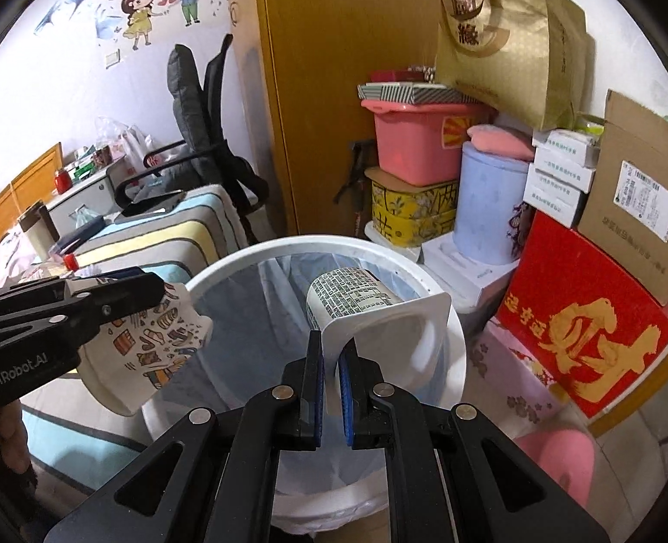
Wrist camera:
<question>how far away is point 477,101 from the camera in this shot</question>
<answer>approximately 18.3 in</answer>
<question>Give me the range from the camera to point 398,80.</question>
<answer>approximately 19.0 in</answer>
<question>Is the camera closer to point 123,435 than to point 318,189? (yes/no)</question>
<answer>yes</answer>
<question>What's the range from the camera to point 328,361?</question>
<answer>approximately 4.1 in</answer>
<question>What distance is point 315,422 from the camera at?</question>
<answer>approximately 2.6 in</answer>
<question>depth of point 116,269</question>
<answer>approximately 10.5 in</answer>
